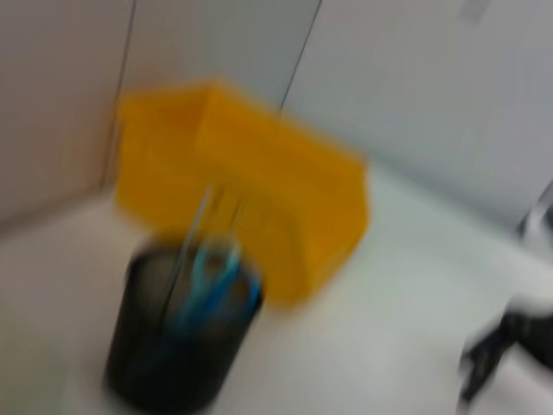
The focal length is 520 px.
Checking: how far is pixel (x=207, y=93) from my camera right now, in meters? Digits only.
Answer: 0.514
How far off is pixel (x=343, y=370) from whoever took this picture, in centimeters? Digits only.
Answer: 40.2
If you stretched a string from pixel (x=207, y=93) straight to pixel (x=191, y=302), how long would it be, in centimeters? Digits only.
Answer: 28.1
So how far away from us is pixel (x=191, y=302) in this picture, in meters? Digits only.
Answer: 0.286
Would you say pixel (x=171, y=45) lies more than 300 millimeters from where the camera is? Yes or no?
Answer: yes
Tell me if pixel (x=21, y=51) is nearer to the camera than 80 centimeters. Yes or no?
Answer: yes
